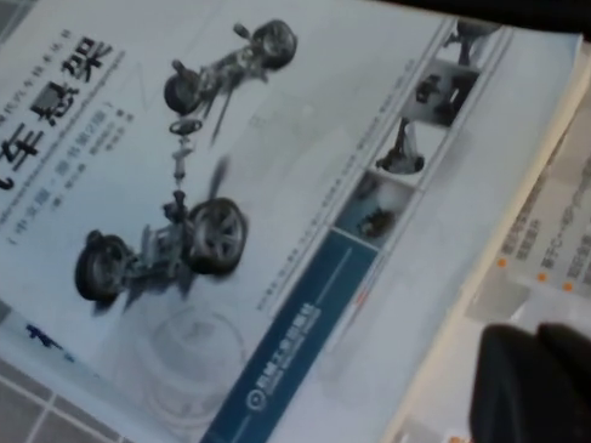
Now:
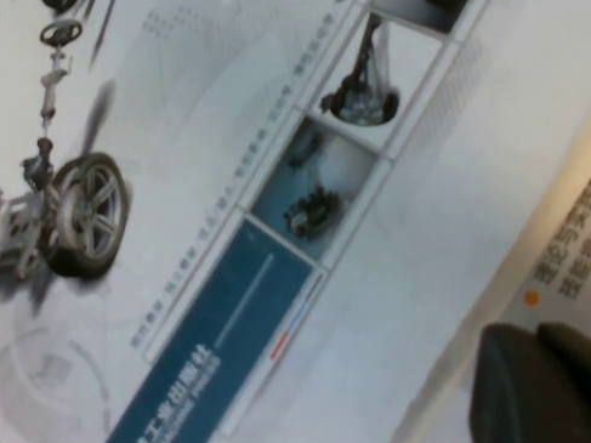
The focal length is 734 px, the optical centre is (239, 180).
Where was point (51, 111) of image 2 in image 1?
[182, 174]
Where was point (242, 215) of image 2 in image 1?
[328, 227]
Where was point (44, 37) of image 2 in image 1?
[172, 129]
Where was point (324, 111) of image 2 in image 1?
[378, 167]
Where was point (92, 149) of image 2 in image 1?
[216, 196]
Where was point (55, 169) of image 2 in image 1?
[188, 209]
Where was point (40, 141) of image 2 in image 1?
[175, 193]
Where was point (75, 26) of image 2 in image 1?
[197, 122]
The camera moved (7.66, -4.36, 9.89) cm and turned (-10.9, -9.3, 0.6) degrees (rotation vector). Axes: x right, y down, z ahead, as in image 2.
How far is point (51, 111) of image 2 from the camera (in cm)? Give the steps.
Match in image 1: (182, 174)
Lens distortion: small
With the camera's turn undone = (182, 174) rotated by (10.9, 9.3, -0.6) degrees = (301, 32)
Disparity in x = 301 - 51 = 250 px
Pixels from centre = 301 - 239 = 62 px
Depth = (focal length * move right - pixels from centre * move ahead) / disparity = (734 * 7.66 - 62 * 9.89) / 250 = (5622.44 - 613.18) / 250 = 5009.26 / 250 = 20.0 cm
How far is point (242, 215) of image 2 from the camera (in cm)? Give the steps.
Match in image 1: (328, 227)
Lens distortion: small
With the camera's turn undone = (328, 227) rotated by (10.9, 9.3, -0.6) degrees = (454, 84)
Disparity in x = 454 - 242 = 212 px
Pixels from centre = 454 - 239 = 215 px
Depth = (focal length * move right - pixels from centre * move ahead) / disparity = (734 * 7.66 - 215 * 9.89) / 212 = (5622.44 - 2126.35) / 212 = 3496.09 / 212 = 16.5 cm
